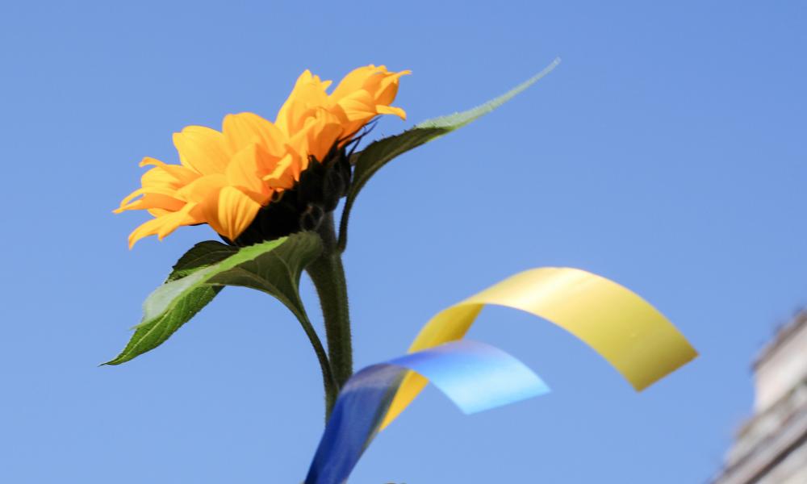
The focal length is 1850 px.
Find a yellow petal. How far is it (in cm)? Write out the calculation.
Location: (161, 225)
Opposite edges: (129, 239), (192, 207)
Span in pixels = √((192 − 129)² + (239 − 207)²) = 71 px
Actual span ≈ 2.8 cm
Depth = focal length × actual span ÷ span in pixels = 1850 × 2.8 ÷ 71 = 73.0 cm
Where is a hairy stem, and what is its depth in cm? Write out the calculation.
Location: (333, 302)
Opposite edges: (325, 216), (343, 384)
Span in pixels = √((343 − 325)² + (384 − 216)²) = 169 px
Actual span ≈ 7.0 cm
Depth = focal length × actual span ÷ span in pixels = 1850 × 7.0 ÷ 169 = 76.6 cm
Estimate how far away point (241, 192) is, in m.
0.715
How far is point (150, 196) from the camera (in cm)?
74.3
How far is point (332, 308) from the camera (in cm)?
76.5
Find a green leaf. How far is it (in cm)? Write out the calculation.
Location: (416, 139)
Opposite edges: (339, 225), (558, 59)
Span in pixels = √((558 − 339)² + (225 − 59)²) = 275 px
Actual span ≈ 11.2 cm
Depth = focal length × actual span ÷ span in pixels = 1850 × 11.2 ÷ 275 = 75.3 cm
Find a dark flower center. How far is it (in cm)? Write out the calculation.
Location: (303, 200)
Opposite edges: (236, 245), (349, 163)
Span in pixels = √((349 − 236)² + (245 − 163)²) = 140 px
Actual span ≈ 5.6 cm
Depth = focal length × actual span ÷ span in pixels = 1850 × 5.6 ÷ 140 = 74.0 cm
